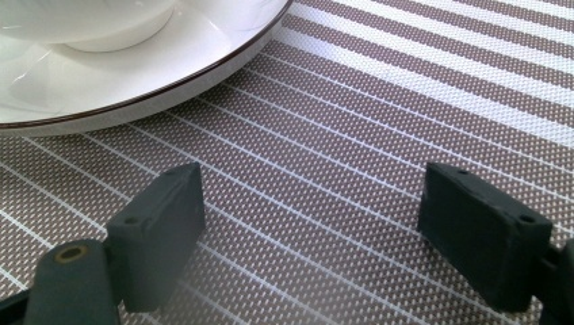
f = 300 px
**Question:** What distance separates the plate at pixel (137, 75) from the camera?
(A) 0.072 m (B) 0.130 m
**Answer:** B

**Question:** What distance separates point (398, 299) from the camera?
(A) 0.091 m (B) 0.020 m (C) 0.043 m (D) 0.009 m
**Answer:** A

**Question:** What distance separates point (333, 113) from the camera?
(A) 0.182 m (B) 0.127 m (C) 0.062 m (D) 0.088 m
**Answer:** B

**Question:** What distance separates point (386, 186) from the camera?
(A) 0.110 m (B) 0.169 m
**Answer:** A

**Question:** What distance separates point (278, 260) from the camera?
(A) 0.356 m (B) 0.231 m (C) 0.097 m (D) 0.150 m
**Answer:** C

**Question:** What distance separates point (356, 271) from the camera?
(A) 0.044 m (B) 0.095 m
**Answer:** B

